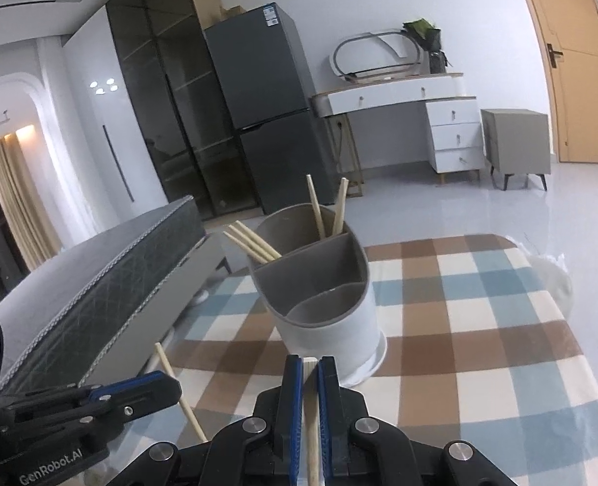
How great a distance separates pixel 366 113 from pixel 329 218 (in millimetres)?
2101

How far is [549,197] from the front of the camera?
129.1 centimetres

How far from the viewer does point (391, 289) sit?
43.8 cm

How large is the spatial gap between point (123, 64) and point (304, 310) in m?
2.577

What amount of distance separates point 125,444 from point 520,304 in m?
0.565

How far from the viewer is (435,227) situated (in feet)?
4.312

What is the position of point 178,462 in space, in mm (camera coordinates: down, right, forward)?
(55, -32, 59)

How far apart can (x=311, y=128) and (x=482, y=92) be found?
1.347 metres

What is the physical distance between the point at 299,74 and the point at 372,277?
1565 millimetres

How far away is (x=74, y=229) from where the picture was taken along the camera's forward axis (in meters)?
2.516

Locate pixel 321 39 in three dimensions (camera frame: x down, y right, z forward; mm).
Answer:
(-1531, 145, 1884)

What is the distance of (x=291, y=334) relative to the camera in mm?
270

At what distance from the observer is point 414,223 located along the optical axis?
141.0 centimetres

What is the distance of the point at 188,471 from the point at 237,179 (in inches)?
85.44

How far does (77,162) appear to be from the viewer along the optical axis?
6.942 ft

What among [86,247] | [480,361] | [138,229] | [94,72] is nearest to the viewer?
[480,361]

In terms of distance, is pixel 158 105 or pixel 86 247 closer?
pixel 86 247

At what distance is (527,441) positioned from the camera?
6.60 inches

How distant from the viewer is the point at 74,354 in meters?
0.592

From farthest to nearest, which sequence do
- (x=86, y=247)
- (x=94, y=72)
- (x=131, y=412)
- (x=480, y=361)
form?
(x=94, y=72) > (x=86, y=247) > (x=480, y=361) > (x=131, y=412)

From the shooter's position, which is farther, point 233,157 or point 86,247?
point 233,157

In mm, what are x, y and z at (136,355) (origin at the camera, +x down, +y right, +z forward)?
(326, -505, 788)
